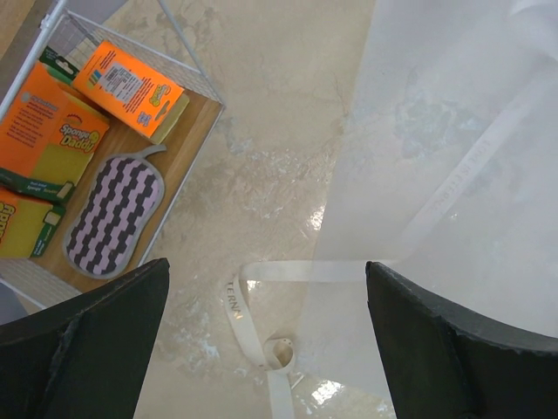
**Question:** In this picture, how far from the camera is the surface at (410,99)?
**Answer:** Roughly 422 mm from the viewpoint.

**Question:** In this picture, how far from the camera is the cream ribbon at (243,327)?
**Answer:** Roughly 399 mm from the viewpoint.

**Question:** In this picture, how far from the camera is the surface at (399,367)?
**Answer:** Roughly 107 mm from the viewpoint.

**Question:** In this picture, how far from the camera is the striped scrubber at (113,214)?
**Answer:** Roughly 405 mm from the viewpoint.

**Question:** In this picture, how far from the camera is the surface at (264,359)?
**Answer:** Roughly 388 mm from the viewpoint.

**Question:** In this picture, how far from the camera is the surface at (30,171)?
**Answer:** Roughly 367 mm from the viewpoint.

